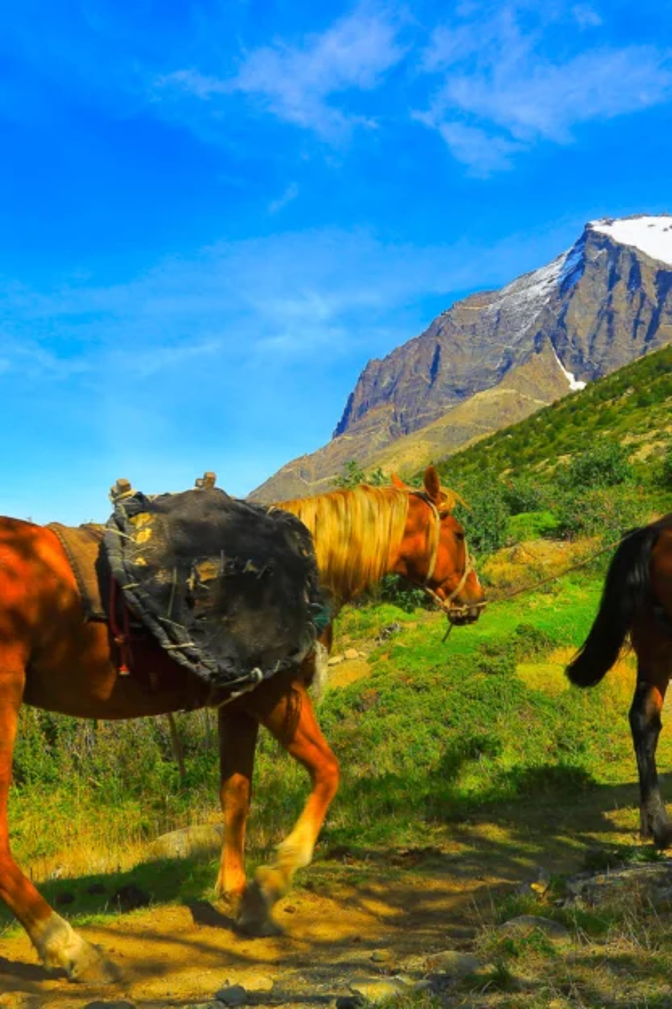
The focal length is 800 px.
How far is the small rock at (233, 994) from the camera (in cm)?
344.3
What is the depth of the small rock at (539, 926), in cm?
393.4
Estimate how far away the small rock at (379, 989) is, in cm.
328.7
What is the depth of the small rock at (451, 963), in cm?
362.3
